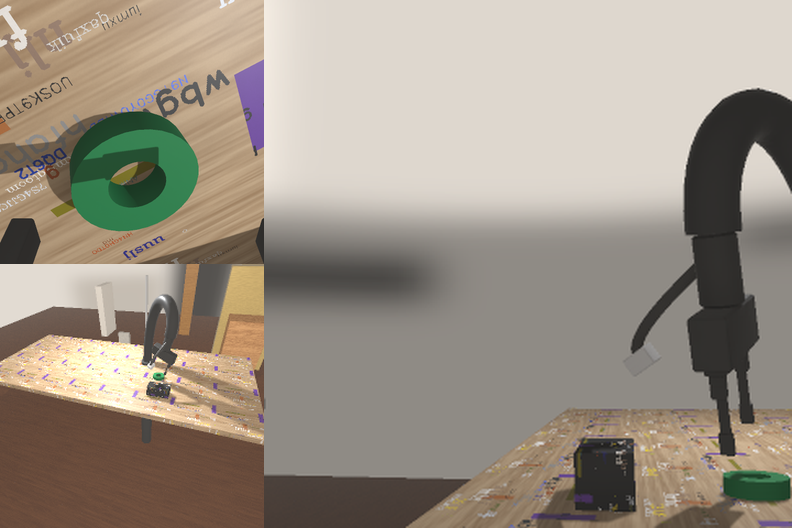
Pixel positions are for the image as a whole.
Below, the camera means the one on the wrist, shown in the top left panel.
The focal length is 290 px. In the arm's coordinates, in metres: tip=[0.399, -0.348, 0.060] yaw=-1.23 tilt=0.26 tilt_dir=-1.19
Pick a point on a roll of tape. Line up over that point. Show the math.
Roll of tape: at (121, 150)
Going straight down, the gripper lands at: (118, 146)
Error right in the picture ≈ -0.001 m
Error up in the picture ≈ 0.011 m
Picture right, in the arm's axes = (cos(yaw), sin(yaw)) = (cos(-1.23), sin(-1.23)) = (0.334, -0.942)
Picture up, in the arm's axes = (-sin(yaw), cos(yaw)) = (0.942, 0.334)
Move = error right · picture right + error up · picture up = -0.001 · (0.334, -0.942) + 0.011 · (0.942, 0.334) = (0.010, 0.005) m
Target = tip + move = (0.399, -0.348) + (0.010, 0.005) = (0.409, -0.343) m
Distance to move = √(0.010² + 0.005²) = 0.011 m
Lined up to begin with (within 0.02 m)? 0.011 < 0.02, so yes
